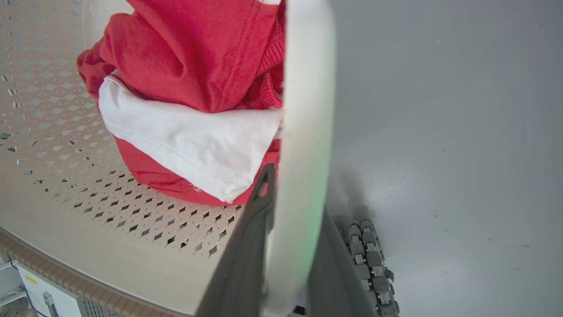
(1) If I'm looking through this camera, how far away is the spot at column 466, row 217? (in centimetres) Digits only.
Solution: 38.4
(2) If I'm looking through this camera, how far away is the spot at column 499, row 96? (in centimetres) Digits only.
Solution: 33.0
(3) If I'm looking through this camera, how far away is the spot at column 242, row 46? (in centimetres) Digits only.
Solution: 15.8
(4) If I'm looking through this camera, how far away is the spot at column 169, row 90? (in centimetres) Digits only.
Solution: 15.6
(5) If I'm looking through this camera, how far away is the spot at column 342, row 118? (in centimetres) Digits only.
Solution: 39.5
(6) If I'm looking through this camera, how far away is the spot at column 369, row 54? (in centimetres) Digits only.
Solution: 36.3
